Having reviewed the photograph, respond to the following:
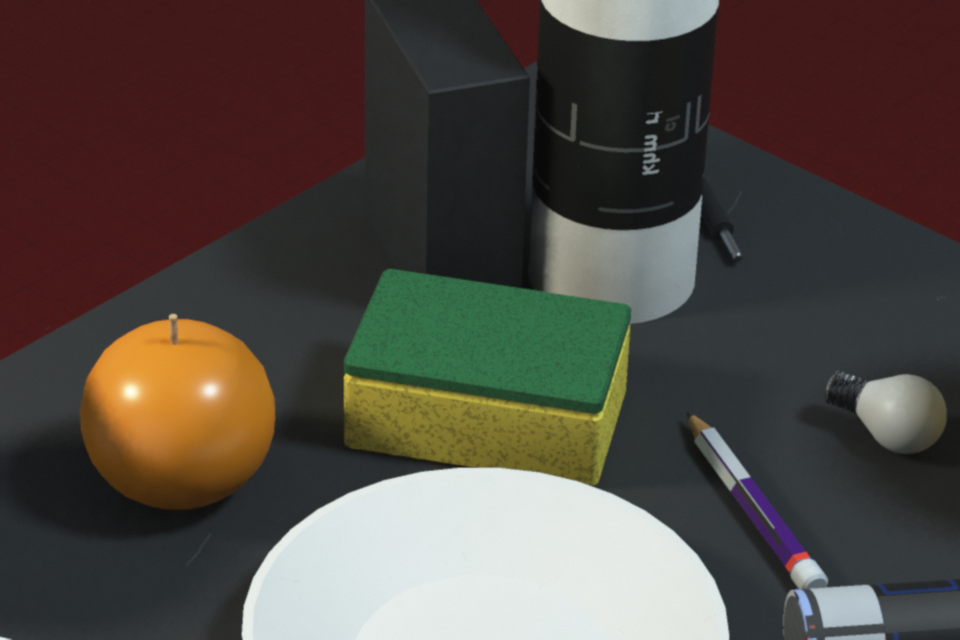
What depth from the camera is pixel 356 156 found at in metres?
2.406

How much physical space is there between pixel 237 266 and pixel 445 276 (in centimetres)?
8.3

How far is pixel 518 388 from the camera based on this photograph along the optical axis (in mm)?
889

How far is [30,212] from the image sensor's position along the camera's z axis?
2.325 m

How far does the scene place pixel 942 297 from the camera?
99.8 centimetres

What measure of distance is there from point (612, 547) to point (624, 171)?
14.5cm

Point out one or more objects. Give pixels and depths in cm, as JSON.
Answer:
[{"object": "sponge", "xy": [486, 376], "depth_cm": 89.3}, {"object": "bulb", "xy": [893, 409], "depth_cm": 91.0}]

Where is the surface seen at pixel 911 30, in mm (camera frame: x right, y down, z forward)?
(403, -270, 2605)

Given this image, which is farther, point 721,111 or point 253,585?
point 721,111

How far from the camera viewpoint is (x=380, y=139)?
3.255ft

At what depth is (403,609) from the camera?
33.51 inches

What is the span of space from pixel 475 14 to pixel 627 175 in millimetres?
80

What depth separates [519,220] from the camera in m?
0.966

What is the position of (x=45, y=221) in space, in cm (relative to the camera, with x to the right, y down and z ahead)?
(-36.1, -8.2, 231.5)

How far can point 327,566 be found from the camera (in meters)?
0.851

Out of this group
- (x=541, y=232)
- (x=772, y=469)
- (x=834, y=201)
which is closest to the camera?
(x=772, y=469)

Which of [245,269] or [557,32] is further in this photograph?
[245,269]

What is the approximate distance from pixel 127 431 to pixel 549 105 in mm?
190
